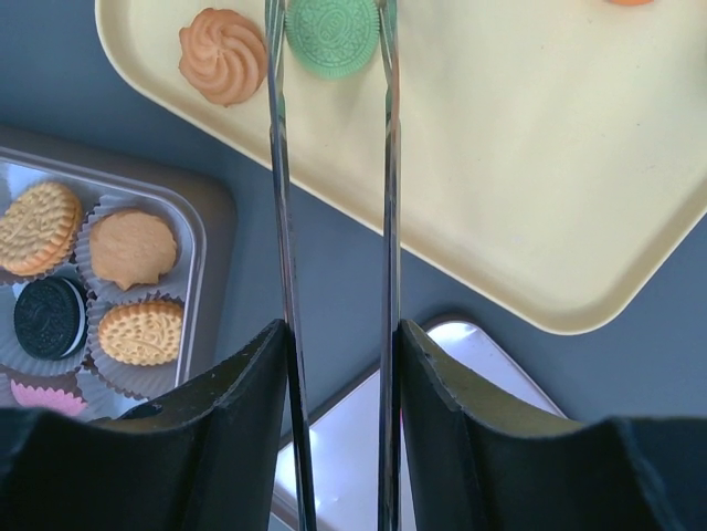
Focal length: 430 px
If the next step is backing off from the orange swirl, which way, right or left in the camera image, should the gripper head?
right
If arms enter from the left and right edges of the photo and the nearer arm always does the grasp, should the left arm take the orange swirl?
yes
Would shoving the tray at pixel [556, 129] leftward bring it closer to the middle of the picture?
yes
